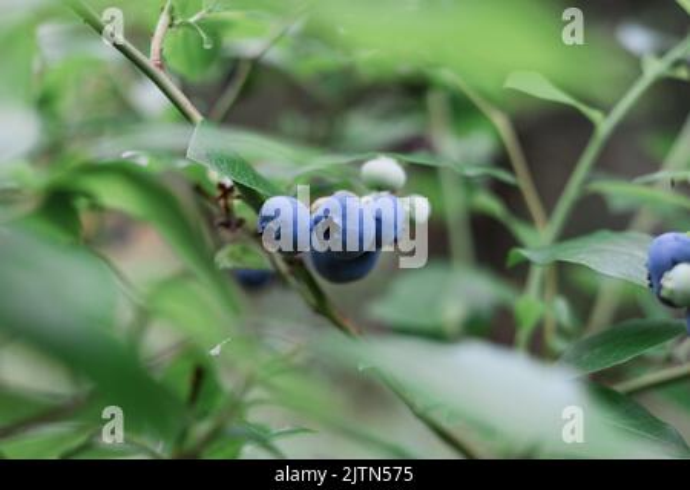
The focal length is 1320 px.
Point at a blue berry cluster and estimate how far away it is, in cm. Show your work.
Pixel: (335, 230)
Endpoints: (258, 228), (400, 233)
Size in the image = √((400 − 258)² + (233 − 228)²) = 142 px
Physical size ≈ 3.2 cm
Distance = focal length × physical size ÷ size in the image = 1320 × 3.2 ÷ 142 = 29.7 cm
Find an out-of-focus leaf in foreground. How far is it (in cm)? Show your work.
Pixel: (151, 210)
Endpoints: (83, 166), (236, 305)
Size in the image = √((236 − 83)² + (305 − 166)²) = 207 px
Physical size ≈ 3.9 cm
Distance = focal length × physical size ÷ size in the image = 1320 × 3.9 ÷ 207 = 24.9 cm
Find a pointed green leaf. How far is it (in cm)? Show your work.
Pixel: (597, 254)
Endpoints: (511, 251), (646, 256)
Size in the image = √((646 − 511)² + (256 − 251)²) = 135 px
Physical size ≈ 3.2 cm
Distance = focal length × physical size ÷ size in the image = 1320 × 3.2 ÷ 135 = 31.3 cm
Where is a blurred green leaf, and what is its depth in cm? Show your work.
Pixel: (500, 398)
Endpoints: (322, 343), (678, 454)
Size in the image = √((678 − 322)² + (454 − 343)²) = 373 px
Physical size ≈ 5.0 cm
Distance = focal length × physical size ÷ size in the image = 1320 × 5.0 ÷ 373 = 17.7 cm
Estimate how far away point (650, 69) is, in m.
0.385
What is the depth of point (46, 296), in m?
0.167
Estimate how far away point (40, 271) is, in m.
0.170
